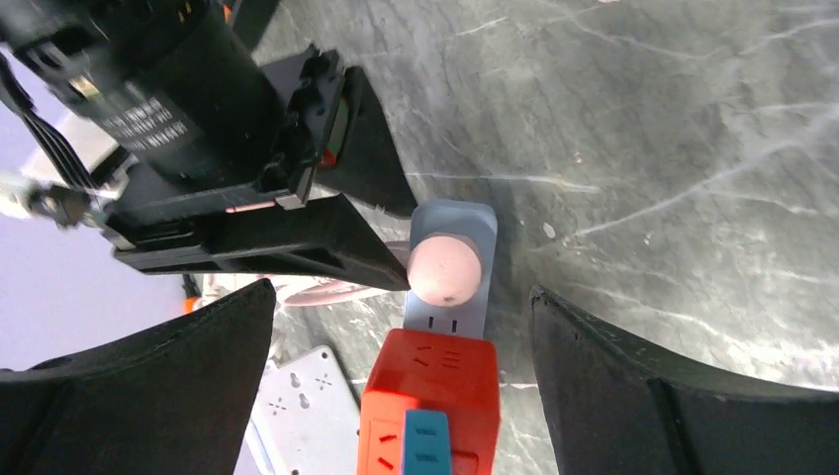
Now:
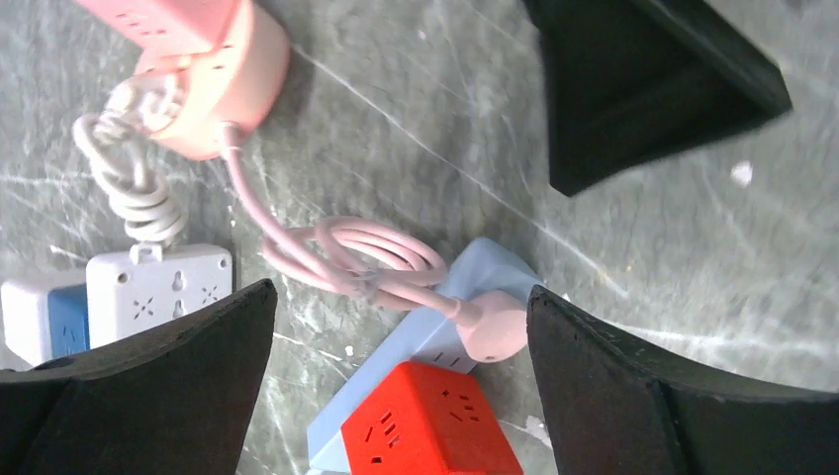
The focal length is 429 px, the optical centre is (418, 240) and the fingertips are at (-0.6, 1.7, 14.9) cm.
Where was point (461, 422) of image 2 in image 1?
[426, 366]
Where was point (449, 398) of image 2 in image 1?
[428, 351]
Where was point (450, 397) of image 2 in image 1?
[430, 351]
